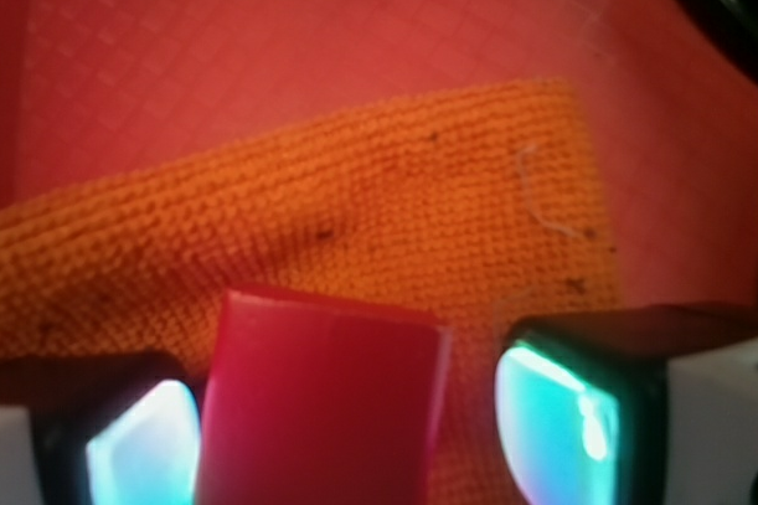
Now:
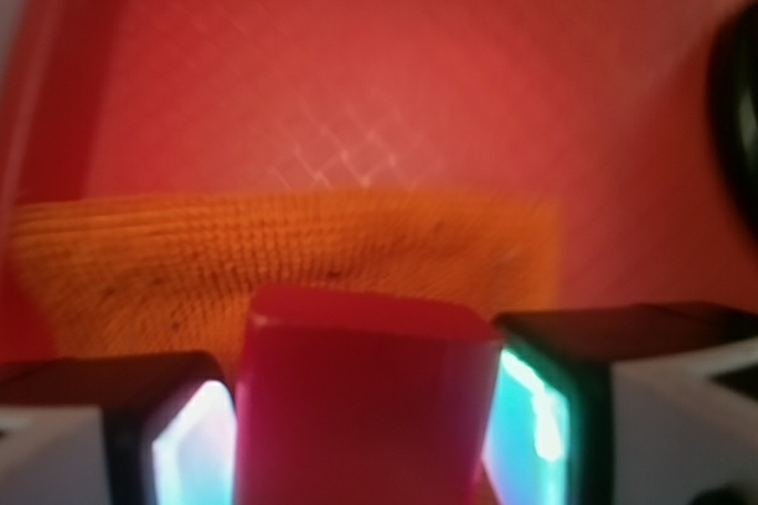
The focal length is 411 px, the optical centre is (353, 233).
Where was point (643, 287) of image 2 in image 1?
[675, 153]
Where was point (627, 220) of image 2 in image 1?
[627, 84]
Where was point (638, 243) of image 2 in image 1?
[650, 106]
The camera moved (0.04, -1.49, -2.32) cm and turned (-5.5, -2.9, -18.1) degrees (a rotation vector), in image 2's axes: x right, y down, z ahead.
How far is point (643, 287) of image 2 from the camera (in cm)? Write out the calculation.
In image 1: (675, 153)
Lens distortion: too large to triangulate
Estimated depth ≈ 9.7 cm
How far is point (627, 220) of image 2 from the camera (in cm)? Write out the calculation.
In image 1: (627, 84)
Lens distortion: too large to triangulate
Estimated depth ≈ 9.7 cm
